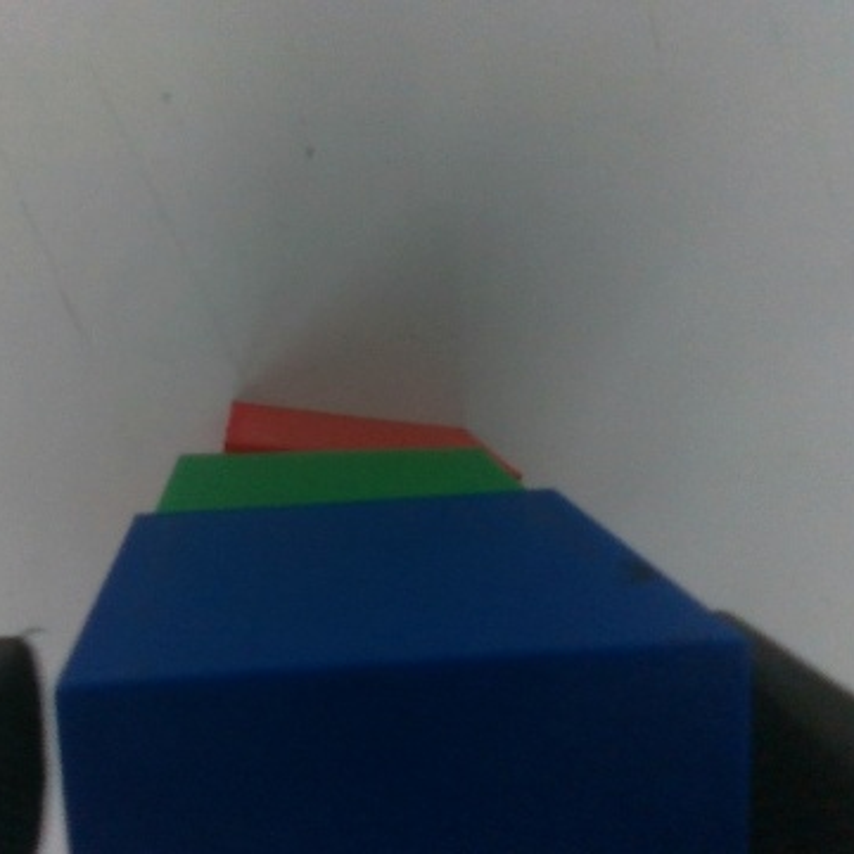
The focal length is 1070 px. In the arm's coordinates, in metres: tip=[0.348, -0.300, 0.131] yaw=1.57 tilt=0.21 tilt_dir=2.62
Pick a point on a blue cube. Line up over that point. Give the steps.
Blue cube: pixel (413, 674)
Going straight down, the gripper lands at: (362, 707)
Gap right in the picture ≈ 0.002 m
Gap up in the picture ≈ 0.014 m
Picture right, in the arm's axes = (cos(yaw), sin(yaw)) = (cos(1.57), sin(1.57)) = (0.001, 1.000)
Picture up, in the arm's axes = (-sin(yaw), cos(yaw)) = (-1.000, 0.001)
Move = gap right × picture right + gap up × picture up = 0.002 × (0.001, 1.000) + 0.014 × (-1.000, 0.001) = (-0.014, 0.002) m
Target = tip + move = (0.348, -0.300) + (-0.014, 0.002) = (0.334, -0.298) m
Distance to move = √((-0.014)² + 0.002²) = 0.014 m
Lined up before moving (within 0.02 m)? 0.014 < 0.02, so yes
